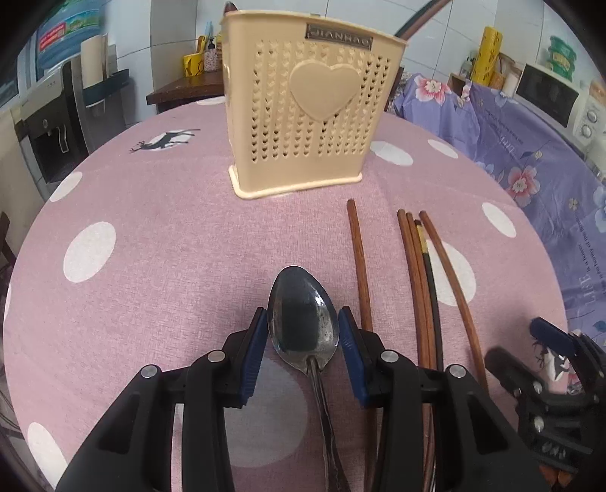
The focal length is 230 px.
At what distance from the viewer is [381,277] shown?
159mm

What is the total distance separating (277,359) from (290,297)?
3.7 cm

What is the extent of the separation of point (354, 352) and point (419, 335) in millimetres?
74

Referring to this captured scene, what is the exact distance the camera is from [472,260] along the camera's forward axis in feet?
0.595

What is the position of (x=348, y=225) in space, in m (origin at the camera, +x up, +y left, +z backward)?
(0.023, -0.037, -0.187)

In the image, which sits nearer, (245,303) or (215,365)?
(215,365)

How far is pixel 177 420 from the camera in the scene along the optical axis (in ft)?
0.279

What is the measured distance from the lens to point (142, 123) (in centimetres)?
30.7

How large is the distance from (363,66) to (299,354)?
19.4 cm

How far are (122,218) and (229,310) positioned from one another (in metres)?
0.144

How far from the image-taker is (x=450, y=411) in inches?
1.86

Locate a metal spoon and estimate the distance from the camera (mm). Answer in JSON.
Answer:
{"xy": [299, 329], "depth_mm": 111}

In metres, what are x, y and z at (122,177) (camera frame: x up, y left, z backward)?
(0.091, 0.216, -0.204)

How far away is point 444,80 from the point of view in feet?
2.567

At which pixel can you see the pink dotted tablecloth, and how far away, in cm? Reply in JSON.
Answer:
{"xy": [152, 235], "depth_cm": 15.9}

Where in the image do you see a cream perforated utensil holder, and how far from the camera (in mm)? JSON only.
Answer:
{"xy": [303, 114], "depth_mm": 149}

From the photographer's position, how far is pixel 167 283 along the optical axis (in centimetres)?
13.6

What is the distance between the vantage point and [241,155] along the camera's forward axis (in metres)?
0.161

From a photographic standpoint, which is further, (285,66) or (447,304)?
(447,304)

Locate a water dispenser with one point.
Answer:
[49, 125]

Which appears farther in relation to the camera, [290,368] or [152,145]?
[152,145]

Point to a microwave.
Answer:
[549, 91]
